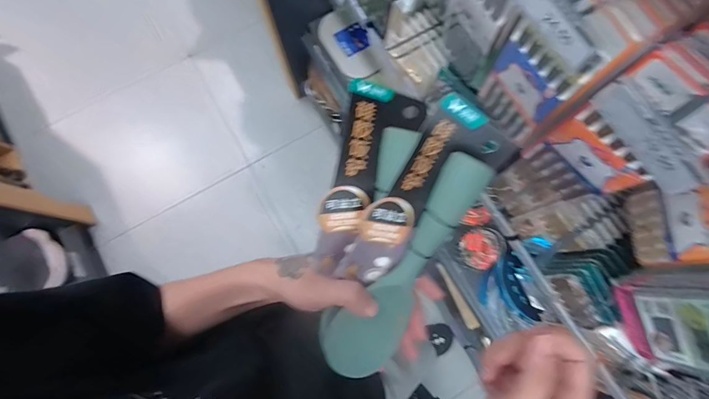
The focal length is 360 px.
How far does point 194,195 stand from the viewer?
1633 mm

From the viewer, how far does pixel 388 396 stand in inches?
24.17

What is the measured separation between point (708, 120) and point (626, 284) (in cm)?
32.9

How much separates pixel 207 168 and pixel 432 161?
2043 mm

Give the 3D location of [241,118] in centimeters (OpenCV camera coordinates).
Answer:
(-62.4, -44.4, 200.0)

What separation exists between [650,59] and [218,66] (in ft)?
6.17

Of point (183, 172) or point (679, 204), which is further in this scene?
point (183, 172)

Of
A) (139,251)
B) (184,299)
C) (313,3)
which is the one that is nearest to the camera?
(184,299)

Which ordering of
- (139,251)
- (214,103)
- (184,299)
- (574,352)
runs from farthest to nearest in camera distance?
(214,103)
(139,251)
(184,299)
(574,352)

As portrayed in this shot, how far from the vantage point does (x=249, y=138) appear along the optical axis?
6.761 feet

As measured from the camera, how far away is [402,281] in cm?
30.4

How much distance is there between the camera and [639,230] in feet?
1.86

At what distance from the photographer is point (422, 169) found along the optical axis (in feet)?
0.94

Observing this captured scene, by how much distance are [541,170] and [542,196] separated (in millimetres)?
182

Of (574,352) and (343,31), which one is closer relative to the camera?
(574,352)

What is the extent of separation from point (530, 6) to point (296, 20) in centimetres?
105.2

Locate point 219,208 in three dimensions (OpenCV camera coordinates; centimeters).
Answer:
(-62.5, 4.4, 168.5)

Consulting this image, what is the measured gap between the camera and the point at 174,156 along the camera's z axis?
6.738 ft

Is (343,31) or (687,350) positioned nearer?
(687,350)

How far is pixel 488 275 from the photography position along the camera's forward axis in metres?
1.08

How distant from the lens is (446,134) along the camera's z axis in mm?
282

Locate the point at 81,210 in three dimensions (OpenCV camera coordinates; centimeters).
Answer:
(-107.8, 4.5, 144.0)

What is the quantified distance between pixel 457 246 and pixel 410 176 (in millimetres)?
809
